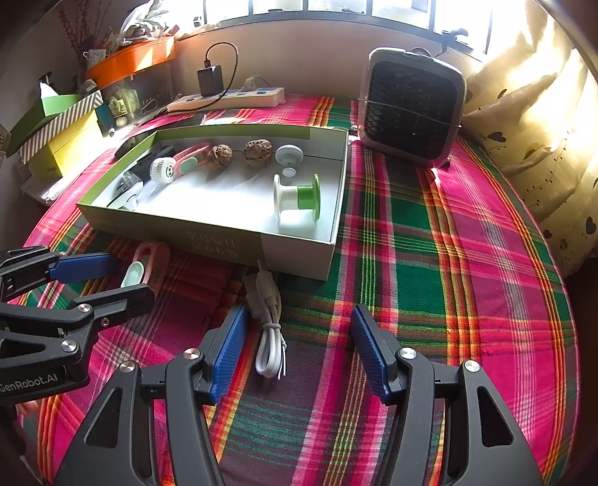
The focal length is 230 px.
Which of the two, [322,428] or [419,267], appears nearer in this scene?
[322,428]

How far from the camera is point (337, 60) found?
0.370 meters

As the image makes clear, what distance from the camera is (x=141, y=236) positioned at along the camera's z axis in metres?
0.150

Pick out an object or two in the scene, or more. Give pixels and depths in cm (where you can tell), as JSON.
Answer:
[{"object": "clip", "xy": [151, 262], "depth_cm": 12.4}, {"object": "box", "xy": [209, 234], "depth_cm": 12.5}, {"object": "coiled white USB cable", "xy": [270, 333]}, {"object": "power strip", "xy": [228, 98], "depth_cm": 35.6}, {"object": "fan", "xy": [411, 107], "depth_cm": 18.2}]

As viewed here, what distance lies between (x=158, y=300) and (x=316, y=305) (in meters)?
0.102

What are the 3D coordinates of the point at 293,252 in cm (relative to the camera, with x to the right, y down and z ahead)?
(-0.2, 0.1, 12.1)

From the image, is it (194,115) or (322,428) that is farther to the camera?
(194,115)

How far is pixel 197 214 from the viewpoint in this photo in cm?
17.6

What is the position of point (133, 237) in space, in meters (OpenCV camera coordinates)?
(-0.134, -0.011, 0.155)

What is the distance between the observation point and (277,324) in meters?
0.117

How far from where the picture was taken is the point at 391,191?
0.652 ft

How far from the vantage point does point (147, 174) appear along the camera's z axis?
0.205 meters

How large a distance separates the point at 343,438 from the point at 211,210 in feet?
0.599

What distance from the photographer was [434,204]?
0.190 metres

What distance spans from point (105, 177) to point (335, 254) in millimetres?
243

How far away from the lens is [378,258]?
0.151 metres

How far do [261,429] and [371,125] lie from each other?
0.923 feet

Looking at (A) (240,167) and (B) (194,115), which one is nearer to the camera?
(A) (240,167)
